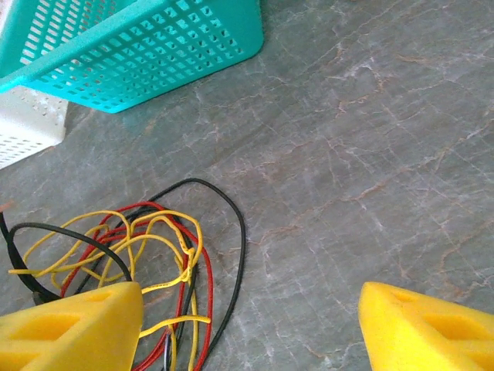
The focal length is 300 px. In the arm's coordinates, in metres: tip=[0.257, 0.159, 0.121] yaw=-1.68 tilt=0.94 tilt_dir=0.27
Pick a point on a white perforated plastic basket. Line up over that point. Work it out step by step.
White perforated plastic basket: at (32, 115)
Where the gripper would land: (332, 302)
Gap right in the image ≈ -0.291 m
Gap up in the image ≈ 0.189 m
Image right, in the arm's axes = (cos(yaw), sin(yaw)) = (cos(-1.68), sin(-1.68)) = (-0.109, -0.994)
Image up, in the arm's axes = (-sin(yaw), cos(yaw)) = (0.994, -0.109)
Move = gap right · image right + gap up · image up = -0.291 · (-0.109, -0.994) + 0.189 · (0.994, -0.109) = (0.220, 0.269) m
New position = tip + move = (0.257, 0.159) + (0.220, 0.269) = (0.477, 0.428) m
Distance to move = √(0.220² + 0.269²) = 0.348 m
Lined up to begin with (within 0.02 m)? 0.348 ≥ 0.02, so no
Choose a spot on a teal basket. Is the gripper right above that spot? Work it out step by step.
Teal basket: at (106, 56)
Where the gripper would land: (332, 302)
Gap right in the image ≈ -0.141 m
Gap up in the image ≈ 0.182 m
Image right, in the arm's axes = (cos(yaw), sin(yaw)) = (cos(-1.68), sin(-1.68)) = (-0.109, -0.994)
Image up, in the arm's axes = (-sin(yaw), cos(yaw)) = (0.994, -0.109)
Move = gap right · image right + gap up · image up = -0.141 · (-0.109, -0.994) + 0.182 · (0.994, -0.109) = (0.196, 0.120) m
New position = tip + move = (0.257, 0.159) + (0.196, 0.120) = (0.453, 0.279) m
Distance to move = √(0.196² + 0.120²) = 0.230 m
Lined up (within 0.02 m)? 0.230 ≥ 0.02, so no
